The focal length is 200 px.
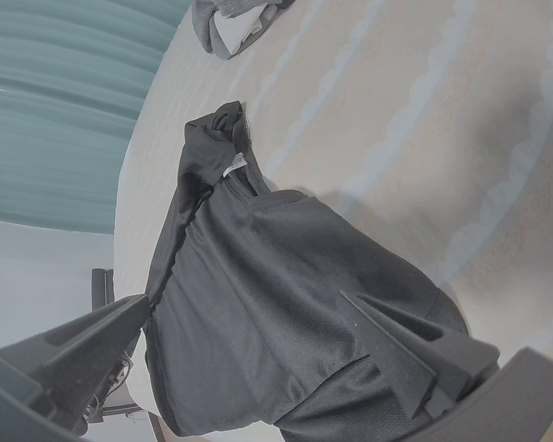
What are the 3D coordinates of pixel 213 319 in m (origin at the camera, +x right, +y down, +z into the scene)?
(-0.072, 0.119, 0.228)

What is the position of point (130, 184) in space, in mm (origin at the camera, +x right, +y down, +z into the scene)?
(-662, -155, 769)

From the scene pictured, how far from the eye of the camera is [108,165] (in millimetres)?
1388

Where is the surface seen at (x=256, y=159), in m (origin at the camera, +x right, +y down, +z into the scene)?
(-0.020, -0.065, 0.208)

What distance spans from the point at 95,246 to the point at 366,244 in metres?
2.848

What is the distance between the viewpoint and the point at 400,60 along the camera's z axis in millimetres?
112

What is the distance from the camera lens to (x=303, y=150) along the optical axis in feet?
0.558

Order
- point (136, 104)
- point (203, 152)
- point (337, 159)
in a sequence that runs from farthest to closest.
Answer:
1. point (136, 104)
2. point (203, 152)
3. point (337, 159)

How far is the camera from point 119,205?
968mm

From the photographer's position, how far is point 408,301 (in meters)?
0.101

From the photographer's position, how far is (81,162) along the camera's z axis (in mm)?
1207

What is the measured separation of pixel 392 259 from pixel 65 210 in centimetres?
265.8

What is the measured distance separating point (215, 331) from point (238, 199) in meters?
0.157

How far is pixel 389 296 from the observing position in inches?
4.20

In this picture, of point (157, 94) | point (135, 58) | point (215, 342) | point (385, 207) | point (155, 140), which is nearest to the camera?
point (385, 207)

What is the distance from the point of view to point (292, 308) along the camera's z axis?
0.152 m

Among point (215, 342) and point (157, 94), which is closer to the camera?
point (215, 342)

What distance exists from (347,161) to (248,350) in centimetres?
18.9

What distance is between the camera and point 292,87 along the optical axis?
0.586 ft

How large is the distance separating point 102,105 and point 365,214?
1747mm

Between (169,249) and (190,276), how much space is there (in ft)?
0.238

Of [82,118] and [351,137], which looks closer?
[351,137]

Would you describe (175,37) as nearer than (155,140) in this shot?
No
